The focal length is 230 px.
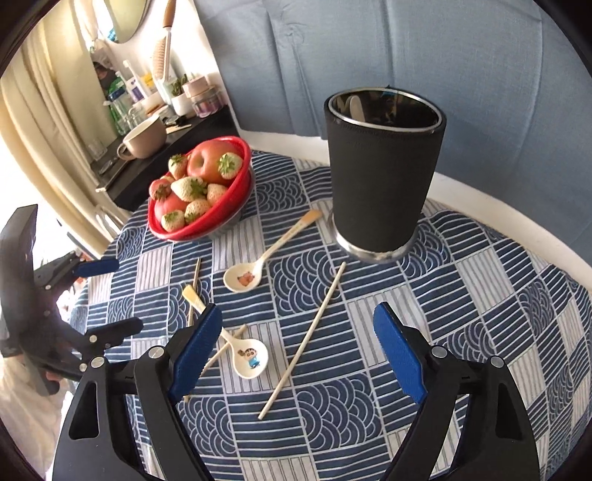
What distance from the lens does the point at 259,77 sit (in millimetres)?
353

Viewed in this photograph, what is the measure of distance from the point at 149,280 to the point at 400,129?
0.36 m

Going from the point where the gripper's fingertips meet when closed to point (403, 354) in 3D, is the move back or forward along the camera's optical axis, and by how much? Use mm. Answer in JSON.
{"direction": "back", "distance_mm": 52}

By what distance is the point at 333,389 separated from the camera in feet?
0.61

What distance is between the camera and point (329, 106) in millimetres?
164

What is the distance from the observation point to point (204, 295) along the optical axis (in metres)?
0.27

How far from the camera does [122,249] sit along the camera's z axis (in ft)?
1.15

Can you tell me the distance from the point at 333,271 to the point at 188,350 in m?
0.20

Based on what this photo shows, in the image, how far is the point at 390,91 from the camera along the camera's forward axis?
177mm

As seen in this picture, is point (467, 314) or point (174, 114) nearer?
point (467, 314)

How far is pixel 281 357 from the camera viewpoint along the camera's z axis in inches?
8.38

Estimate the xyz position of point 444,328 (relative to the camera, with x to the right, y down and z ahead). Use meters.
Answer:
(0.160, 0.088, 0.193)

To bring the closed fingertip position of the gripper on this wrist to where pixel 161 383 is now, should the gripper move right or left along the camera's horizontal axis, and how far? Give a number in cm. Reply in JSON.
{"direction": "left", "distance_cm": 4.6}

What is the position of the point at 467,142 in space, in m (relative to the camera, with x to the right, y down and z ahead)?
(0.246, -0.148, 0.230)

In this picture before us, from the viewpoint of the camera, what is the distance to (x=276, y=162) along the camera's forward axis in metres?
0.39

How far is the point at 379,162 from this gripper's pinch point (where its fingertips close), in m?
0.12

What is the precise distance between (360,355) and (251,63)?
505mm

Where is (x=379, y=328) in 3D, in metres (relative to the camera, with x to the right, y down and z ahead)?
(0.044, 0.043, 0.108)

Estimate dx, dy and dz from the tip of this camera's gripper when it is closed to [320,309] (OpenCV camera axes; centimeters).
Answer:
(2.6, 3.0, 10.2)

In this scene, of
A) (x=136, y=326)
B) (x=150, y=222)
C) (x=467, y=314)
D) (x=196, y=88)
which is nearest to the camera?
(x=136, y=326)

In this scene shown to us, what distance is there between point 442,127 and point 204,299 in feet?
1.00

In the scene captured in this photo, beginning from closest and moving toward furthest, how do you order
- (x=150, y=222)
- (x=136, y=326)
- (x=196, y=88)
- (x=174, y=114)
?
1. (x=136, y=326)
2. (x=150, y=222)
3. (x=196, y=88)
4. (x=174, y=114)

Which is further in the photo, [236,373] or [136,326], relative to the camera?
[236,373]

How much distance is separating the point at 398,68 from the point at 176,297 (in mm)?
433

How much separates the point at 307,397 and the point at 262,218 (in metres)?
0.23

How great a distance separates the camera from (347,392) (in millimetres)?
181

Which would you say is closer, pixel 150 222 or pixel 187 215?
pixel 187 215
